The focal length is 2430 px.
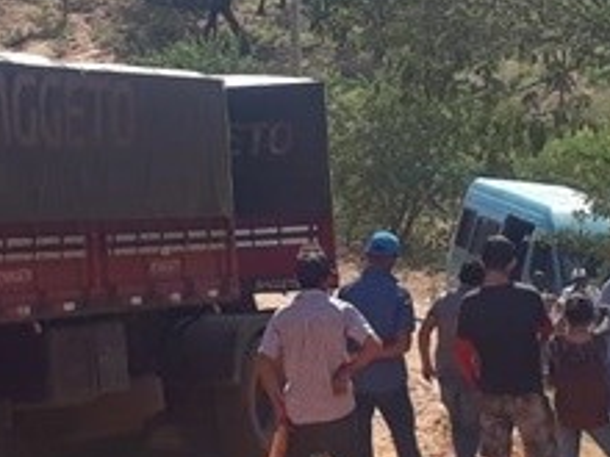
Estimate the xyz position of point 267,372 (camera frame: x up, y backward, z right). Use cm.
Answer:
(-74, -1242, -19)

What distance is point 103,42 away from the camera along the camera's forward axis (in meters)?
57.6

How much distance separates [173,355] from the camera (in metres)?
18.5

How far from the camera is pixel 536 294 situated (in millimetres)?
12686

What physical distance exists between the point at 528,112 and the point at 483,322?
18.3ft

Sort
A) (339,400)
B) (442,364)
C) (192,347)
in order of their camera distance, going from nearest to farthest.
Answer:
(339,400) → (442,364) → (192,347)

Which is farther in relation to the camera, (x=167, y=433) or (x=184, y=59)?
(x=184, y=59)

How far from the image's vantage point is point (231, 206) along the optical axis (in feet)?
63.2

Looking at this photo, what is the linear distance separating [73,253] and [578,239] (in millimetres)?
7200

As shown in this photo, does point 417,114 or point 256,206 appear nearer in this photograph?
point 256,206

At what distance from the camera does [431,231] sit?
132 ft

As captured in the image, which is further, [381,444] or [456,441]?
[381,444]

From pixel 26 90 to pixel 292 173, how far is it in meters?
4.88

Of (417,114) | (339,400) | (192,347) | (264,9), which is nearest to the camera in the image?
(339,400)

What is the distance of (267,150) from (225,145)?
100cm

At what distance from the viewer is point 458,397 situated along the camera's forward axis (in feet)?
51.1

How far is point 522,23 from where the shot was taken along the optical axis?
17.7 meters

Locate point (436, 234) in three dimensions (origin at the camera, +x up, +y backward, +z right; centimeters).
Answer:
(-9, -4019, 215)

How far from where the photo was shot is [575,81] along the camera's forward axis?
17.9 m

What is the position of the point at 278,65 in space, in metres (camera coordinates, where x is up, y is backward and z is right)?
(3.68, -54.73, -0.59)

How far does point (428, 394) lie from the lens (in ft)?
74.6

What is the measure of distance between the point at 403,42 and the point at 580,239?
455 centimetres

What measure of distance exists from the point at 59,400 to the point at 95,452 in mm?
3429
